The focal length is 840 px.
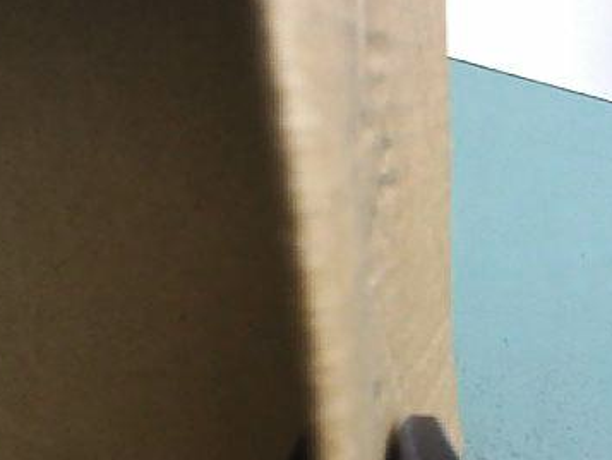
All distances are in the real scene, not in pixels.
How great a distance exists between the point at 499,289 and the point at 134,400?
39.8 centimetres

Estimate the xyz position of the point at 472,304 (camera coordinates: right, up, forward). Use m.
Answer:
(0.103, -0.046, 0.516)

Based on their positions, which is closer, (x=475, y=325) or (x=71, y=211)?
(x=71, y=211)

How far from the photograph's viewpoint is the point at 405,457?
0.338 feet

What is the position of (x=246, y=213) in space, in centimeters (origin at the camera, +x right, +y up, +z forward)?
(-1.0, 0.3, 14.6)

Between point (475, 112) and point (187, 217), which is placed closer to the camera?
point (187, 217)

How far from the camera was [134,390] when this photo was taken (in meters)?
0.16

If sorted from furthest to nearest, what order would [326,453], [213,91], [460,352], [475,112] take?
[475,112], [460,352], [213,91], [326,453]

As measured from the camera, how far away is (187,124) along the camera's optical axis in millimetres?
146

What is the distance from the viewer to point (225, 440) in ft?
0.51

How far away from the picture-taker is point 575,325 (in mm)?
520

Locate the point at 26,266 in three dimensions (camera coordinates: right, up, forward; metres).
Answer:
(-0.050, -0.007, 0.157)

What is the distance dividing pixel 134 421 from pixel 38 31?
0.07 m

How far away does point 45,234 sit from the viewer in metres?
0.15

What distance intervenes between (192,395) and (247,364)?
12 millimetres

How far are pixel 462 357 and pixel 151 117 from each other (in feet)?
1.25

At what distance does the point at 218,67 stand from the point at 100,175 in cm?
2.9

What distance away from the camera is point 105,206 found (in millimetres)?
152

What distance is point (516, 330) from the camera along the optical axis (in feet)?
1.68

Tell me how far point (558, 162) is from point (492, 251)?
93 mm

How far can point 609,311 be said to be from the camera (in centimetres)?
52.8

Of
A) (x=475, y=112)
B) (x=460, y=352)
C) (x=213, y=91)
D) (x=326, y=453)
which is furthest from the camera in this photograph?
(x=475, y=112)
